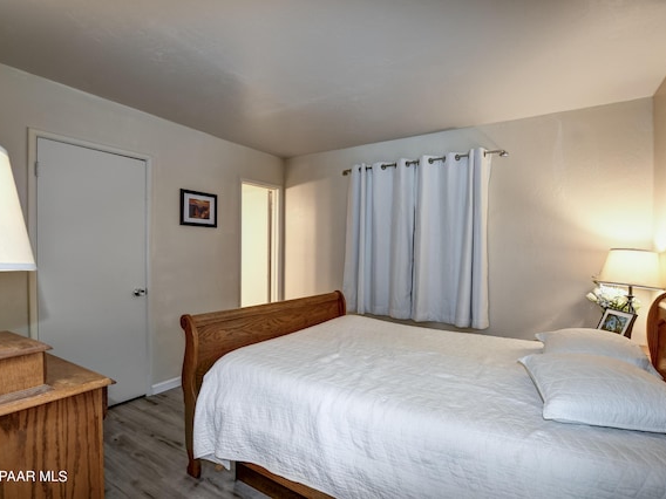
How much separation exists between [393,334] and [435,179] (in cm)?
161

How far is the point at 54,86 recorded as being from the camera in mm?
2326

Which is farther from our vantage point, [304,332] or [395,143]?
[395,143]

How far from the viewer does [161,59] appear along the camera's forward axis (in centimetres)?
199

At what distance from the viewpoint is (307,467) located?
4.76 feet

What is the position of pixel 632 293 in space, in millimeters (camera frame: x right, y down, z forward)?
(2109, 310, 2463)

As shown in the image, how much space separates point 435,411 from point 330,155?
321 cm

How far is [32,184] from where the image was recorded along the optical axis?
7.36 ft

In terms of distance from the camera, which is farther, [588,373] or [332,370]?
[332,370]

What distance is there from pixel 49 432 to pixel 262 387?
31.0 inches

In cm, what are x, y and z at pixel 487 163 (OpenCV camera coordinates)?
(135, -75, 303)

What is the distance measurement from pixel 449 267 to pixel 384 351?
149 cm

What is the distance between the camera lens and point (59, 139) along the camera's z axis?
7.78 ft

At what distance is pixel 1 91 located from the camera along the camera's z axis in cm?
210

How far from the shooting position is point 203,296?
133 inches

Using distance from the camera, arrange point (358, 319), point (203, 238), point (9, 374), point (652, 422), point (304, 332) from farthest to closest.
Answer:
1. point (203, 238)
2. point (358, 319)
3. point (304, 332)
4. point (652, 422)
5. point (9, 374)

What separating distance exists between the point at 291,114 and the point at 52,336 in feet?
7.91

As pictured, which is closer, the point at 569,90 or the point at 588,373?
the point at 588,373

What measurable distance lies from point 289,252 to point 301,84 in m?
2.29

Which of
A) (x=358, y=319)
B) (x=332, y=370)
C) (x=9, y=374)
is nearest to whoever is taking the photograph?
(x=9, y=374)

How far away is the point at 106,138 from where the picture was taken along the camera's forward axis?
2631 mm

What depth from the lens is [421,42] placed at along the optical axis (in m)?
1.83

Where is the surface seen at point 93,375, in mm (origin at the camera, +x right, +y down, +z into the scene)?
(-819, 430, 1161)
